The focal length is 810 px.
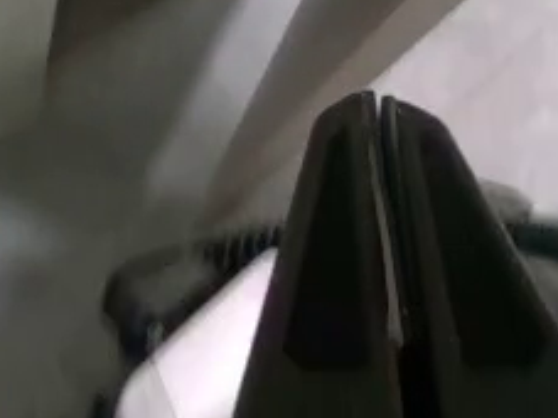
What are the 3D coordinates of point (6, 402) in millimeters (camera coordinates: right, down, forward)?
(-224, 158, 678)

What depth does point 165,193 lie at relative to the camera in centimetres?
77.2

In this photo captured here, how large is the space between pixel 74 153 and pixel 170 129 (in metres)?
0.096

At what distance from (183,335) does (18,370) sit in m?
0.239

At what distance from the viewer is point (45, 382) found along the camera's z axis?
0.692 metres

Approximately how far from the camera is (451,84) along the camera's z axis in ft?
2.986

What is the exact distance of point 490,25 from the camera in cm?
93.1

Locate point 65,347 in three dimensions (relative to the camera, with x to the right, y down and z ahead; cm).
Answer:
(-18.3, 11.9, 70.5)

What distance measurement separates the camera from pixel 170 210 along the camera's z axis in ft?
2.527

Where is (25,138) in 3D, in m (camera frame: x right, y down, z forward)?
(-0.228, -0.064, 0.731)

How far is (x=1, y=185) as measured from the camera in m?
0.721

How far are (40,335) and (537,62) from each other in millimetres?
638

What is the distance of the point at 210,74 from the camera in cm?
82.2

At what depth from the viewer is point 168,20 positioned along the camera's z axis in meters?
0.810

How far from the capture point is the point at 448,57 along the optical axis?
91.4 cm

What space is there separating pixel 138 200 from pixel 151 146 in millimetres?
56

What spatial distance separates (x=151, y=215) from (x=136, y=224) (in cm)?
1.7
